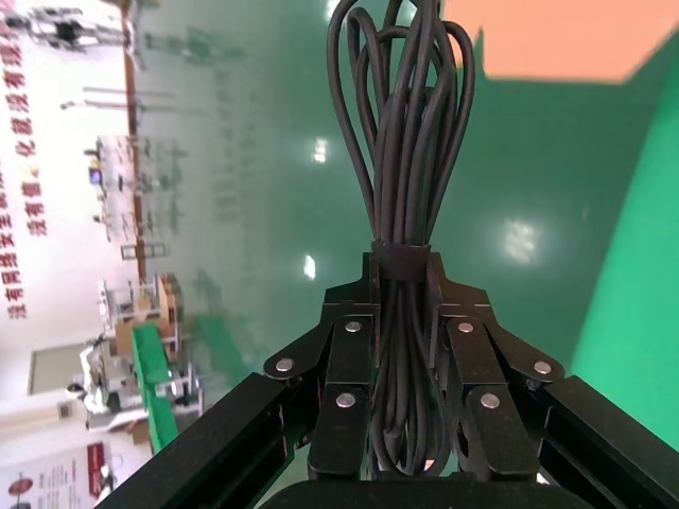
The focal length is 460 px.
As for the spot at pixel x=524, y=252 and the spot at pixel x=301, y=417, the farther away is the spot at pixel x=524, y=252.
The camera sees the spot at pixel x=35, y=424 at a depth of 6.060 meters.
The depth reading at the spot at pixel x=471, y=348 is 0.111 meters.
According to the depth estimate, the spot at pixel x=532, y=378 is 0.101 meters from the camera.
